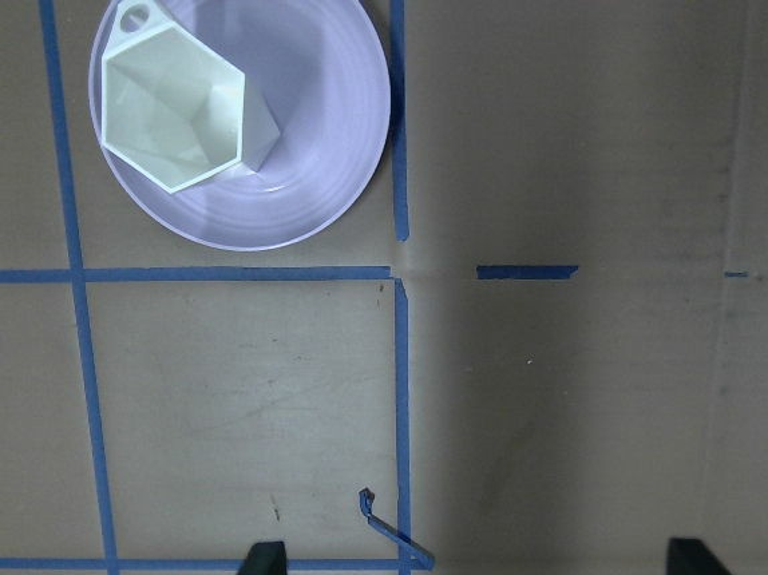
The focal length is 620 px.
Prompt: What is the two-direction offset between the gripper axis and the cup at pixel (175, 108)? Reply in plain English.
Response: The offset is 0.180 m to the left and 0.171 m up.

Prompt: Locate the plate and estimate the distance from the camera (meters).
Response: (328, 149), 0.433 m

